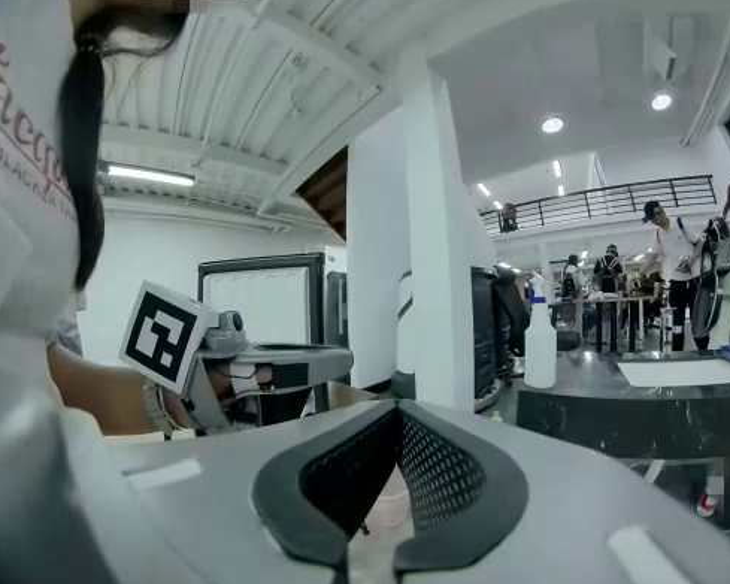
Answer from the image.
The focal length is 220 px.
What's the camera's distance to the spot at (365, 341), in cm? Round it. ~167 cm
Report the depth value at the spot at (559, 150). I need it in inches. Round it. ~148 in
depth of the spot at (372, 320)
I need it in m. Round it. ~1.70 m
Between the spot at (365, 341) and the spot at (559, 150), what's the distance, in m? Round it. ~6.40 m
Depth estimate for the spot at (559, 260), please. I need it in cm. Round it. ~420 cm
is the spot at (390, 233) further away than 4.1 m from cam No
